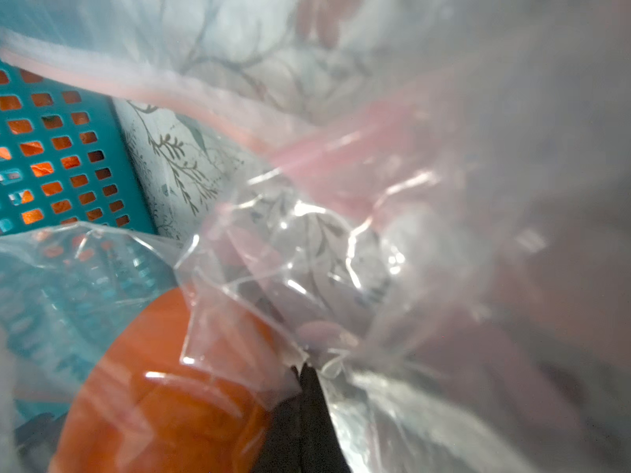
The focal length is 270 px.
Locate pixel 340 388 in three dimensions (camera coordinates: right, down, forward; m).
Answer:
(0.009, 0.051, 0.096)

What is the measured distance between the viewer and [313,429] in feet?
0.219

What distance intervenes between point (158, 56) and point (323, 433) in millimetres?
121

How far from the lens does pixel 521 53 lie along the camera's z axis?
0.118ft

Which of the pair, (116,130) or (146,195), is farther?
(146,195)

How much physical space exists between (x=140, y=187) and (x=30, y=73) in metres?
0.077

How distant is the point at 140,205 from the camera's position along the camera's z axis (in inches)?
7.36

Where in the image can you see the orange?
(165, 392)

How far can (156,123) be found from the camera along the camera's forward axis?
0.121m

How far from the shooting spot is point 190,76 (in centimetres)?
8.5

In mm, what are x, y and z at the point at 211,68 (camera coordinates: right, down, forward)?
(-31, -47, 77)

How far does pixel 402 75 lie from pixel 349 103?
0.012 metres

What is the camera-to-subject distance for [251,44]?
0.213 ft

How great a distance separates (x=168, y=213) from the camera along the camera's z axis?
16.3cm

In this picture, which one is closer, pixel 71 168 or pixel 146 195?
pixel 71 168

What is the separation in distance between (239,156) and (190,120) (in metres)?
0.032

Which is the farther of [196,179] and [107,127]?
[107,127]

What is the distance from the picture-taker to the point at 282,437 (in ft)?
0.211
